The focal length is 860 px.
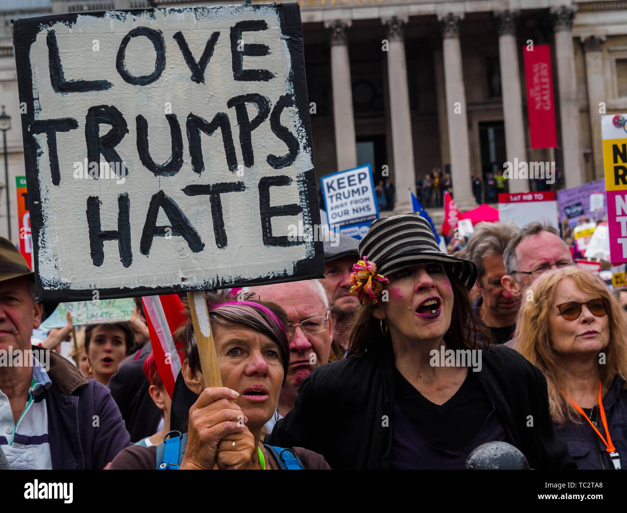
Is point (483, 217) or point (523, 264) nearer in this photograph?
point (523, 264)

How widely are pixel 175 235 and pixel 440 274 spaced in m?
1.15

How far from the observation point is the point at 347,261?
17.9ft

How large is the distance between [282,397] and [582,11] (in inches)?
1679

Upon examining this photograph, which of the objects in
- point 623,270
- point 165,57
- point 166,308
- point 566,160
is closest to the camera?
point 165,57

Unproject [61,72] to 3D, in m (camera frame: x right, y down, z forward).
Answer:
(-0.82, -0.59, 2.79)

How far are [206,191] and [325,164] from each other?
139 feet

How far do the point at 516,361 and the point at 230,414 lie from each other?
132 cm

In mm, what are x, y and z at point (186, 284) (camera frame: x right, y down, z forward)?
(-405, 89, 2740)

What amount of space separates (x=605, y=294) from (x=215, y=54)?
227 centimetres

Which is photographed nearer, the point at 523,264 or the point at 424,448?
the point at 424,448

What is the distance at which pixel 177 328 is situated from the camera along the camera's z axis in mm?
4156

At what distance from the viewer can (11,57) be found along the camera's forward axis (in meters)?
43.6

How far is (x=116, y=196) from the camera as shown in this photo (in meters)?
2.75

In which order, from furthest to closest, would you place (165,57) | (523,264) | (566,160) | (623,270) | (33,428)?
(566,160) > (623,270) > (523,264) > (33,428) > (165,57)

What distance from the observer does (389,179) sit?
139 feet

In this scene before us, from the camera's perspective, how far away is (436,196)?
4012 centimetres

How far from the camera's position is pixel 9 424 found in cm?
345

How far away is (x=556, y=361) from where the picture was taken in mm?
4086

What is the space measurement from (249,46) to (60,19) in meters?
0.62

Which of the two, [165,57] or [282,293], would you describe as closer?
[165,57]

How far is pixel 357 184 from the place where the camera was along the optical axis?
12125 mm

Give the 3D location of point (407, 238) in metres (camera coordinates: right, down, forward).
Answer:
(0.38, -0.07, 3.45)
